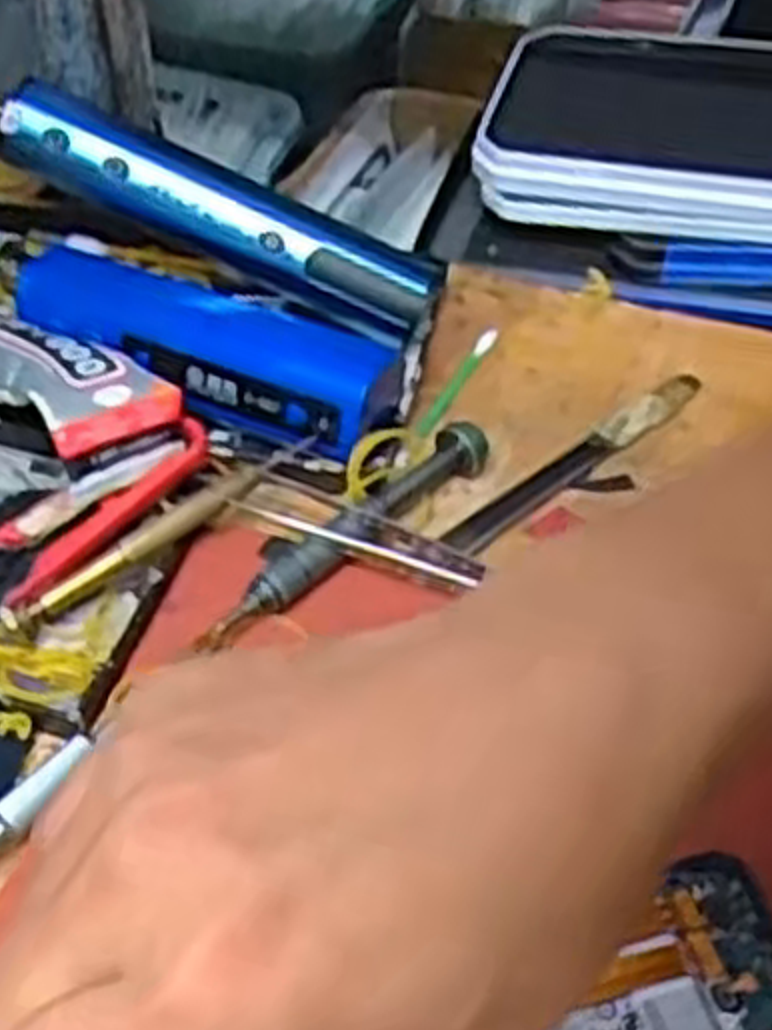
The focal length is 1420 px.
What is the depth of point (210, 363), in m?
0.446
